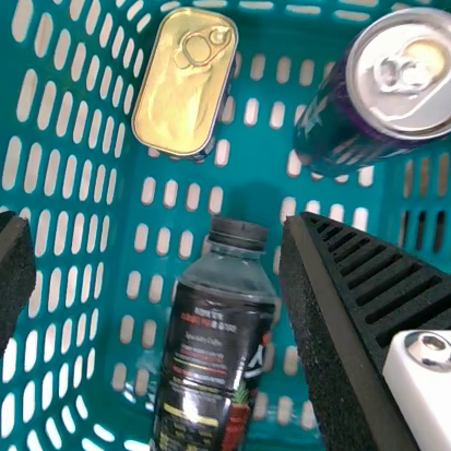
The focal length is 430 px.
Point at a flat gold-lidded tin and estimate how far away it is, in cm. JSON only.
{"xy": [186, 82], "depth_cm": 29.2}
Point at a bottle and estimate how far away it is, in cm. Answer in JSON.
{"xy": [213, 357], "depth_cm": 25.5}
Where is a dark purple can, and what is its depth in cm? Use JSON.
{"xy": [404, 82], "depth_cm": 17.2}
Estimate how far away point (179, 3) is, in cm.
31.1
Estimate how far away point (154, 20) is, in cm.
31.9
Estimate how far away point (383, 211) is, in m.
0.313
